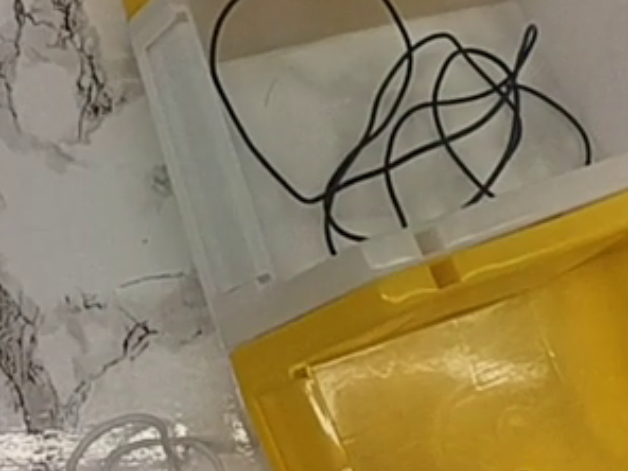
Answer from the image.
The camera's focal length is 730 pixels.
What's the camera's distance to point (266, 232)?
10.3 inches

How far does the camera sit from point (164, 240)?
10.2 inches

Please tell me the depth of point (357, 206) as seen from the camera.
10.7 inches

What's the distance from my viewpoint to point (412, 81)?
11.4 inches

